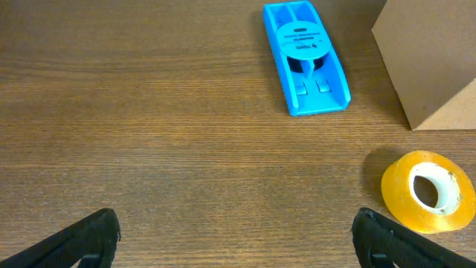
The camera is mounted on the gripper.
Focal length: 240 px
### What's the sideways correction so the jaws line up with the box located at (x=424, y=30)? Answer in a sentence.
It's 15.2 centimetres right.

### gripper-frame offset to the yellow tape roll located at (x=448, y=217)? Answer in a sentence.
The gripper should go 14.1 centimetres right, 4.7 centimetres down and 4.8 centimetres forward.

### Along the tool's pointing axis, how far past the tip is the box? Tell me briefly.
14.2 centimetres forward.

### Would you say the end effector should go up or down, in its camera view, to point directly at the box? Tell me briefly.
Should be up.

